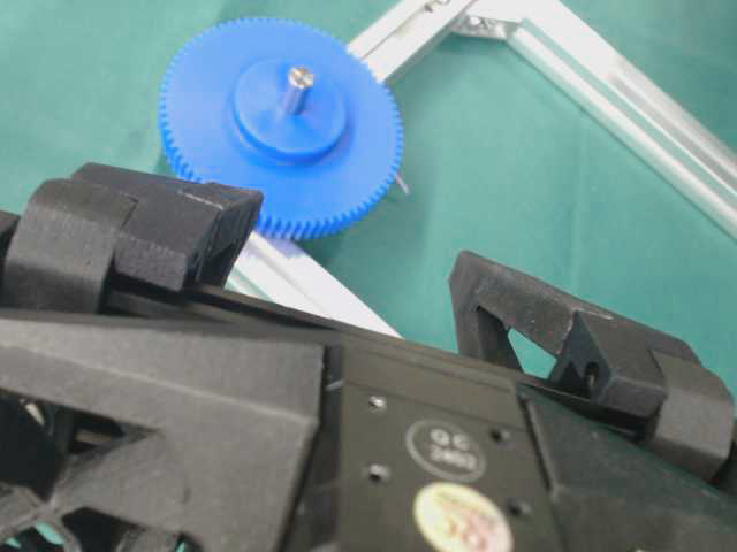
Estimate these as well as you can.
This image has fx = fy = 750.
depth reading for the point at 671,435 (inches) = 5.0
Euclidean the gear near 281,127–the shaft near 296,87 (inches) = 0.8
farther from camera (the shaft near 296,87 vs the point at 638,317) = point at 638,317
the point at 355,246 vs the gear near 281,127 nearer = gear near 281,127
